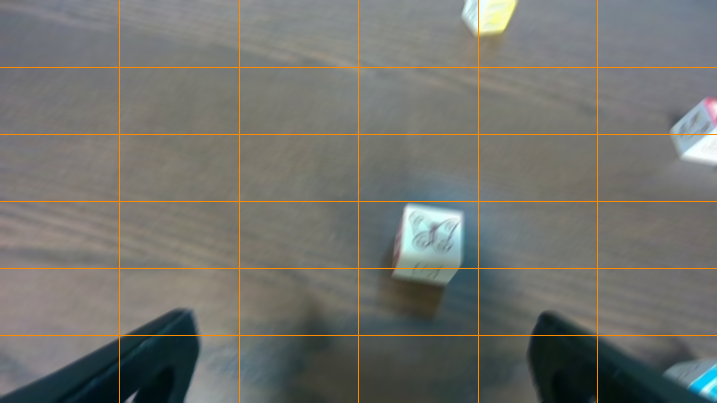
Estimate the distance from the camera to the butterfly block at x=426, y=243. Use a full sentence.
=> Looking through the camera, the butterfly block at x=426, y=243 is about 17.7 cm away.
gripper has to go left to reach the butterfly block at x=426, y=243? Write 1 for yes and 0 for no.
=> 0
